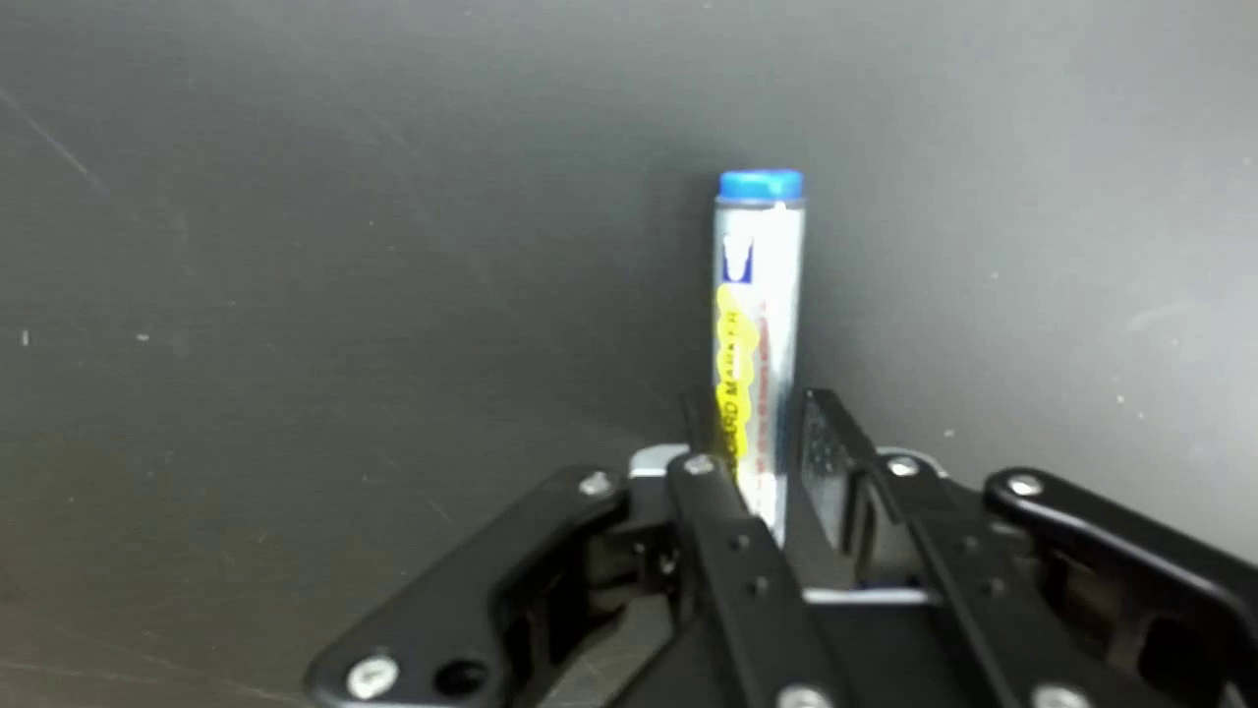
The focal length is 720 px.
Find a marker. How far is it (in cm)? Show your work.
Position in the image: (758, 295)
Edge pixels: (712, 354), (795, 356)
Apparent span = sqrt((795 - 712)^2 + (356 - 354)^2) = 83 px
Actual span: about 1.8 cm
Distance from the camera = focal length * actual span / apparent span = 720 * 1.8 / 83 = 15.6 cm
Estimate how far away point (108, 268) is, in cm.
18.3
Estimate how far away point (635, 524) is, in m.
0.119
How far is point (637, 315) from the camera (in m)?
0.179
